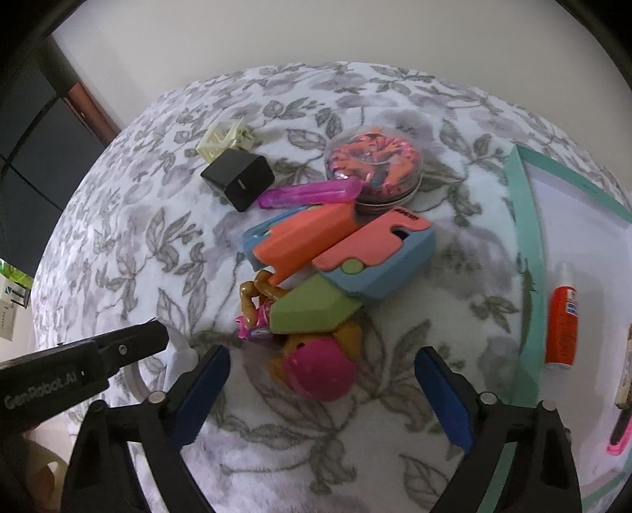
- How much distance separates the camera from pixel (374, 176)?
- roughly 14.1 cm
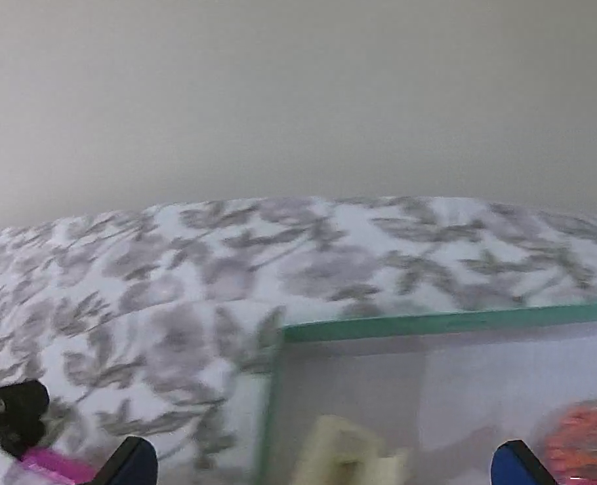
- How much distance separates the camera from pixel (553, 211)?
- roughly 32.0 cm
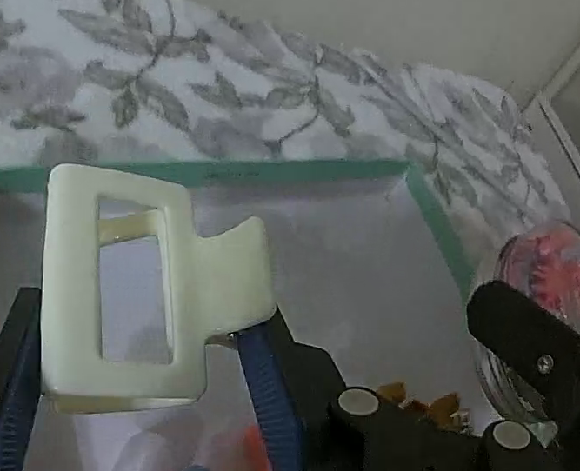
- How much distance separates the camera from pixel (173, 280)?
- roughly 11.2 cm
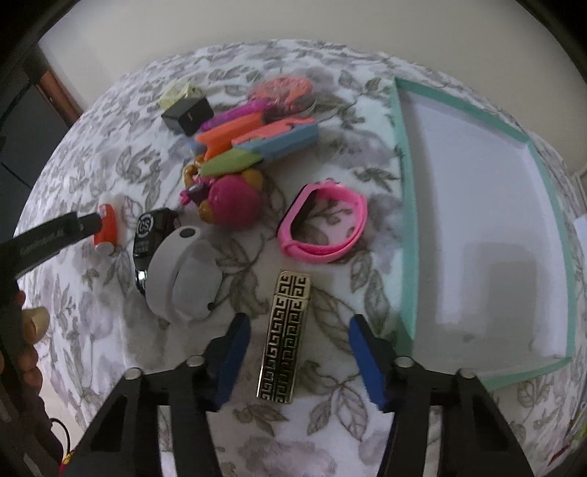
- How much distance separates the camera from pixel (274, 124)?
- roughly 16.3 cm
